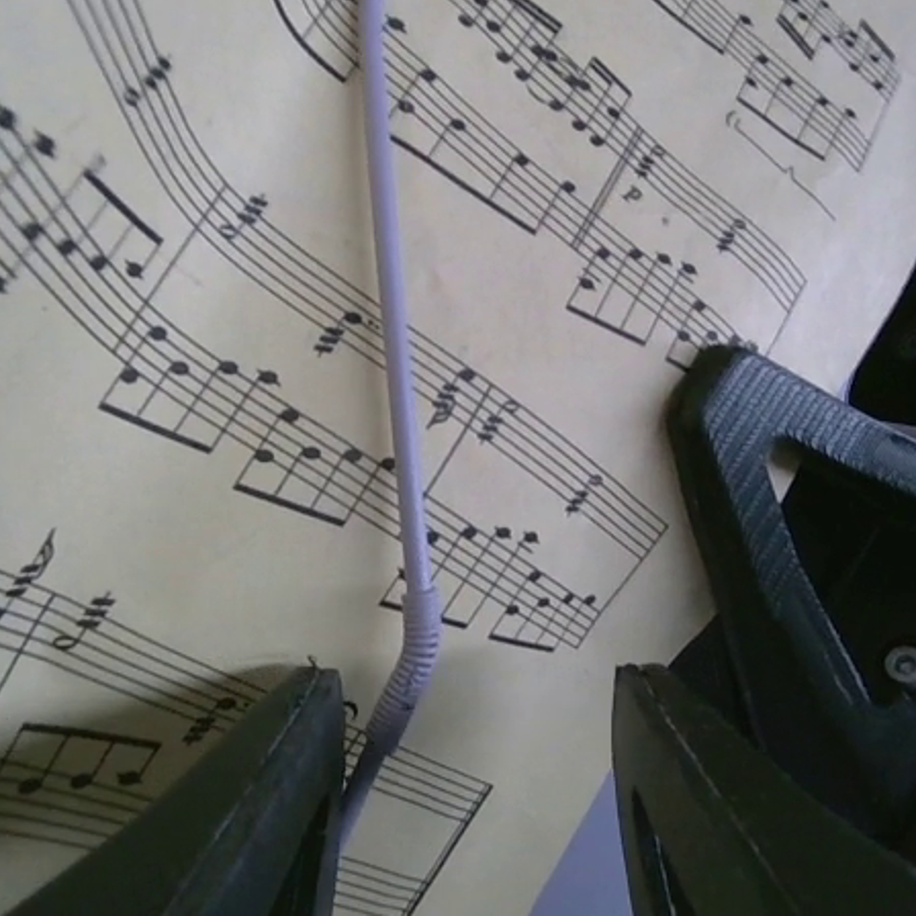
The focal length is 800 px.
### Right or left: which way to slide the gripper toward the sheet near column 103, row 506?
Left

